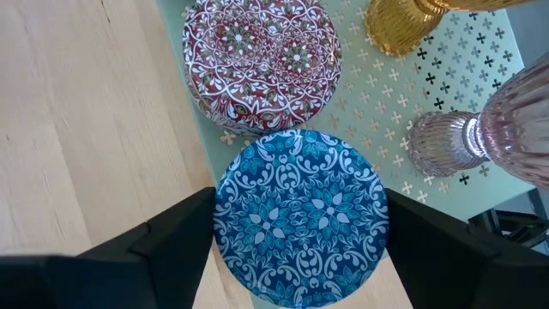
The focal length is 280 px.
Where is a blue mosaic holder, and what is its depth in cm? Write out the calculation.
Location: (300, 219)
Opposite edges: (214, 218), (389, 218)
Apparent size = 389 - 214 = 175 px
Real size ≈ 5.9 cm
Depth = focal length * real size / apparent size = 280 * 5.9 / 175 = 9.4 cm
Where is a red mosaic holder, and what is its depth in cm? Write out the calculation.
Location: (262, 61)
Opposite edges: (184, 67), (340, 67)
Apparent size = 340 - 184 = 156 px
Real size ≈ 5.6 cm
Depth = focal length * real size / apparent size = 280 * 5.6 / 156 = 10.1 cm
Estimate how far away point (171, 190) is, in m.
0.25
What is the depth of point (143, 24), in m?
0.25
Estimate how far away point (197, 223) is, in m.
0.08
